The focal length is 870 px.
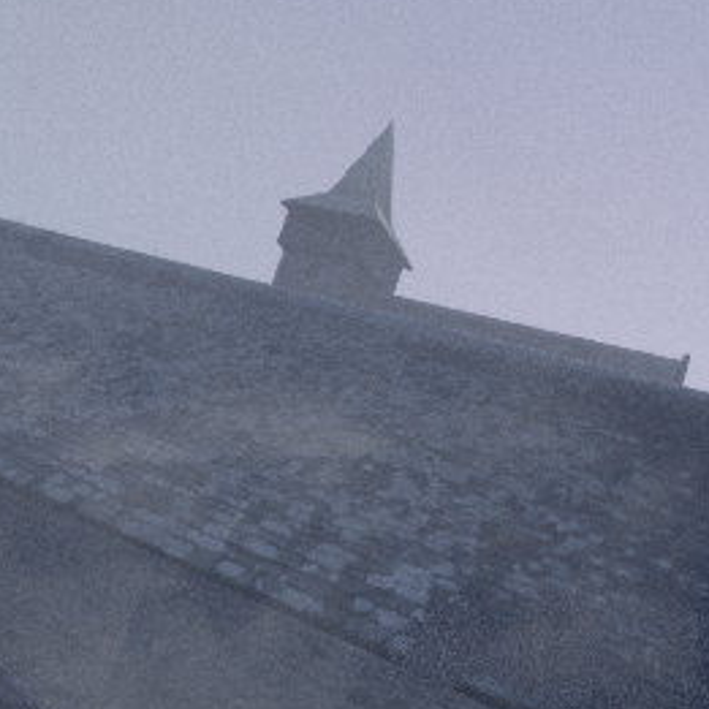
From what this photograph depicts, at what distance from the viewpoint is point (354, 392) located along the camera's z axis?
57.3ft

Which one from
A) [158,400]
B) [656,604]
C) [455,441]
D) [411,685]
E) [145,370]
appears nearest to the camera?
[411,685]

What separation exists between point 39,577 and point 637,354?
22.9 meters

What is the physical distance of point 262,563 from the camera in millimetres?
12934

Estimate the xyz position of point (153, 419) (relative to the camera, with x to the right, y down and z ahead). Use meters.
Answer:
(-3.88, 1.35, 16.58)

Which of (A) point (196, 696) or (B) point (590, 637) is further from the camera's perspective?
(A) point (196, 696)

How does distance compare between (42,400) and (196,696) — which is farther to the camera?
(42,400)

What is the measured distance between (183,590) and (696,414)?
33.2ft

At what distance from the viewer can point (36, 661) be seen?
44.5ft

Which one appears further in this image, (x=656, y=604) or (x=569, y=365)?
(x=569, y=365)

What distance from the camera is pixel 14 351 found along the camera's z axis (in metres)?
19.1

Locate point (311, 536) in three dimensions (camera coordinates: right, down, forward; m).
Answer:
(-0.70, 2.96, 13.51)

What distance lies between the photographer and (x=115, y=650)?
13.2 m

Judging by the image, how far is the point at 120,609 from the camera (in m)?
13.4

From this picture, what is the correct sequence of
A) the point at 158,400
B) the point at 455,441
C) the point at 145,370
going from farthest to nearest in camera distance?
the point at 145,370 > the point at 158,400 > the point at 455,441

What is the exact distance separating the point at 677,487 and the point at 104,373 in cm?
1138

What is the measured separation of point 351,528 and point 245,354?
6.43 metres

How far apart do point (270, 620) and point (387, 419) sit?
5.29m

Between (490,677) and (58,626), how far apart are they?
7275mm

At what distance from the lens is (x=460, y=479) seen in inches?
585

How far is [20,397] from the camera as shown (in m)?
17.3

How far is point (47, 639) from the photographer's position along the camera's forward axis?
13.7 meters

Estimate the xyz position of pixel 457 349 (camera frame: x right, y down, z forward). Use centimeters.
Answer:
(221, 4, 1927)
